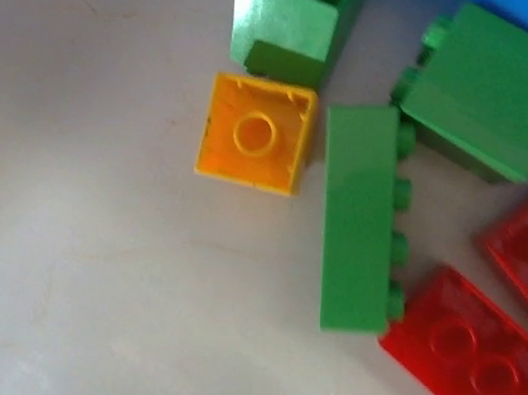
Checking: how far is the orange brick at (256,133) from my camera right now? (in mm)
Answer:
154
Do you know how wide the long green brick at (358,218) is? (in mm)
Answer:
19
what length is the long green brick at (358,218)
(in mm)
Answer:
63
